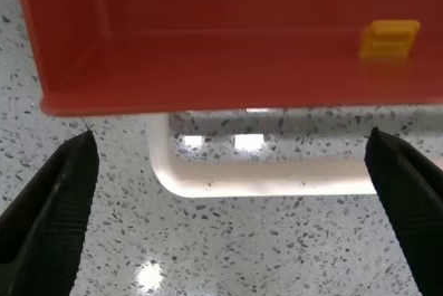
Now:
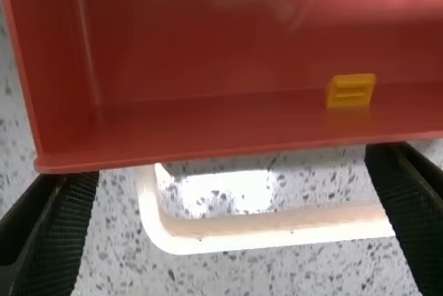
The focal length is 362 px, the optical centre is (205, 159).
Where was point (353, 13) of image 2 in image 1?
out of view
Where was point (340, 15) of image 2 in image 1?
out of view
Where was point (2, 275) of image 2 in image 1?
on the gripper
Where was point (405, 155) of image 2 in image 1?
on the gripper
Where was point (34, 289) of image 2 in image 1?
on the gripper
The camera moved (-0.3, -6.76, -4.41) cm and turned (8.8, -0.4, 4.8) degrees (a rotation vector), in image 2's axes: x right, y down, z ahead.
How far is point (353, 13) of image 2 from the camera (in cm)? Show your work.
Same point in image 1: out of view, so can't triangulate
Depth by eye ~ 14.8 cm
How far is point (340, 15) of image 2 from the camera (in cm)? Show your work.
Same point in image 1: out of view, so can't triangulate
Depth by eye ~ 14.8 cm
